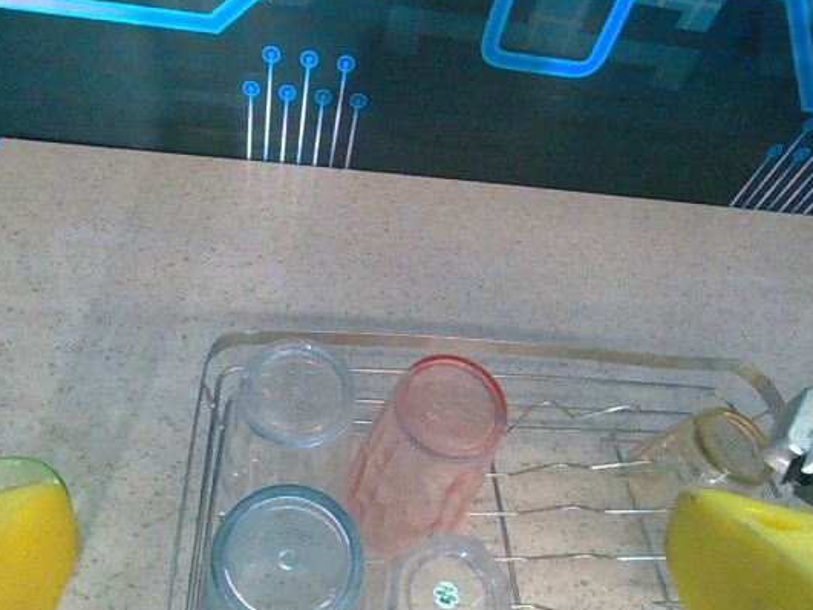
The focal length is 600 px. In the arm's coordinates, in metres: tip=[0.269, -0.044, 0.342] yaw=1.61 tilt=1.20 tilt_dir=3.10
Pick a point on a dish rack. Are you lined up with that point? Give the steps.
Dish rack: at (555, 512)
Spot straight below the gripper: below the image
Gap right in the image ~ 0.208 m
Gap up in the image ~ 0.145 m
Image right, in the arm's axes = (cos(yaw), sin(yaw)) = (cos(1.61), sin(1.61)) = (-0.039, 0.999)
Image up, in the arm's axes = (-sin(yaw), cos(yaw)) = (-0.999, -0.039)
Move = gap right * image right + gap up * image up = 0.208 * (-0.039, 0.999) + 0.145 * (-0.999, -0.039) = (-0.153, 0.202) m
Goal = tip + move = (0.269, -0.044) + (-0.153, 0.202) = (0.116, 0.158) m
Distance to move = sqrt((-0.153)**2 + 0.202**2) = 0.253 m
Lined up (within 0.02 m)? 0.253 >= 0.02, so no
